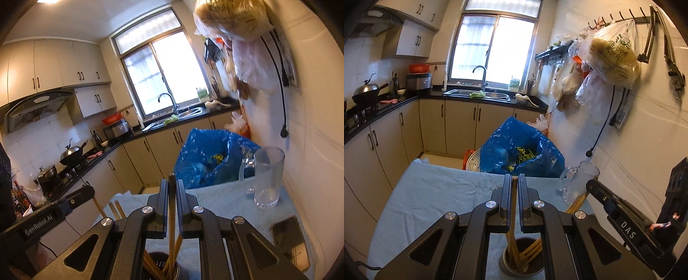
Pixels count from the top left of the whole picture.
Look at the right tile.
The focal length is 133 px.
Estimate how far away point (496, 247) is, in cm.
24.5
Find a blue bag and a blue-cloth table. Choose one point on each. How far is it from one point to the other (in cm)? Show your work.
Blue bag: at (522, 146), depth ≈ 78.0 cm
Blue-cloth table: at (430, 194), depth ≈ 32.3 cm
Gap in the image plane ≈ 33.3 cm
Depth gap = 78.0 - 32.3 = 45.7 cm
Total distance = √(gap in the image plane² + depth gap²) = √(33.3² + 45.7²) = 56.5 cm
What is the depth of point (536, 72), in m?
1.494
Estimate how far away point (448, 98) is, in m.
1.173
